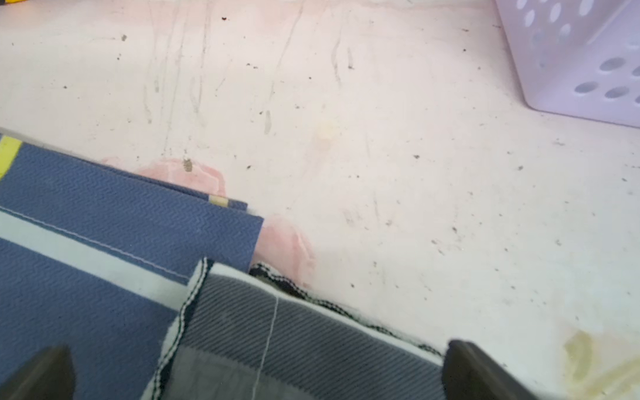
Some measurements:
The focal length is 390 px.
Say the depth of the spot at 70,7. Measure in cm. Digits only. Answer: 19.4
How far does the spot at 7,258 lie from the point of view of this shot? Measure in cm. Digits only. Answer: 12.4
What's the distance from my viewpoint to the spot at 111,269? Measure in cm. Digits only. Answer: 13.2
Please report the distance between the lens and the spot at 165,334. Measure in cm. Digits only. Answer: 12.6
